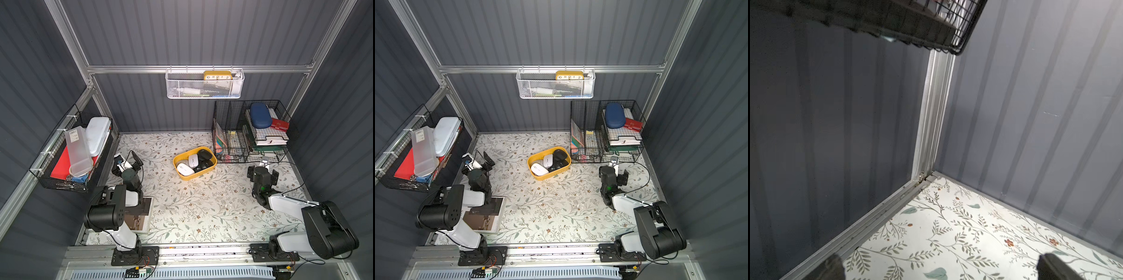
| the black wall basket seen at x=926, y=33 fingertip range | 12 centimetres |
